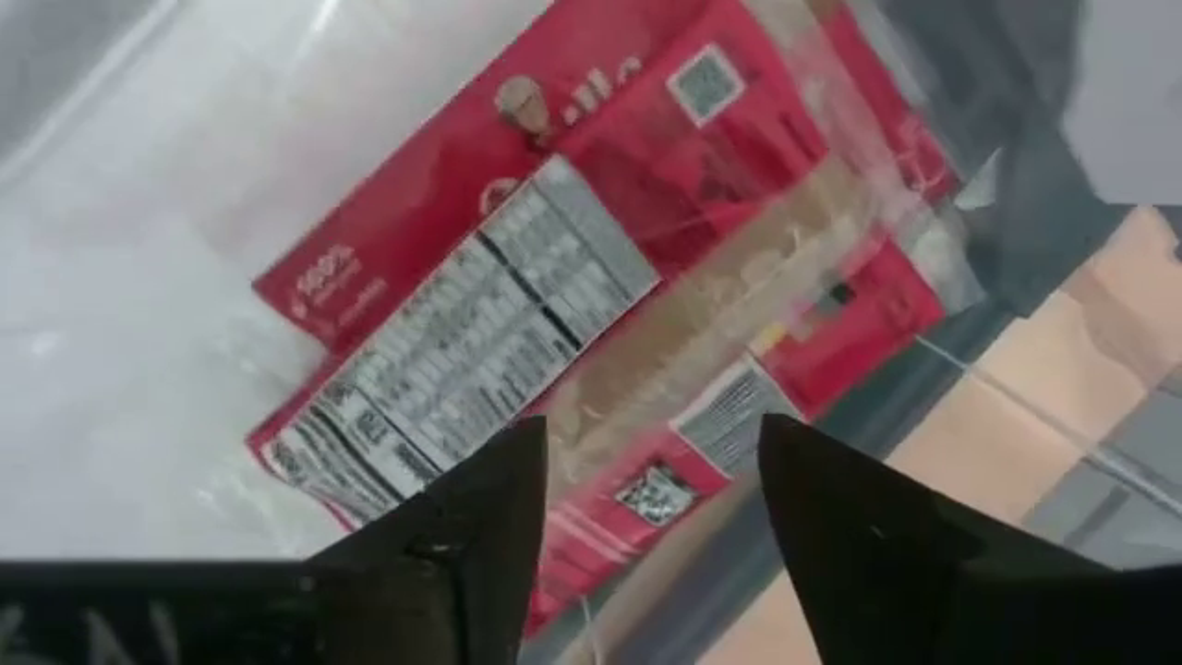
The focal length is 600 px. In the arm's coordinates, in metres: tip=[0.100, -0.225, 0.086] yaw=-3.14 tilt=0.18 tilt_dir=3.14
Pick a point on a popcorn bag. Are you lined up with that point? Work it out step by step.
Popcorn bag: pixel (641, 252)
Spot straight below the gripper: (580, 302)
Gap right in the picture ≈ 0.005 m
Gap up in the picture ≈ 0.027 m
Picture right, in the arm's axes = (cos(yaw), sin(yaw)) = (cos(-3.14), sin(-3.14)) = (-1.000, -0.002)
Picture up, in the arm's axes = (-sin(yaw), cos(yaw)) = (0.002, -1.000)
Move = gap right × picture right + gap up × picture up = 0.005 × (-1.000, -0.002) + 0.027 × (0.002, -1.000) = (-0.005, -0.027) m
New position = tip + move = (0.100, -0.225) + (-0.005, -0.027) = (0.095, -0.252) m
Distance to move = √((-0.005)² + (-0.027)²) = 0.027 m
Lined up (within 0.02 m)? 0.027 ≥ 0.02, so no
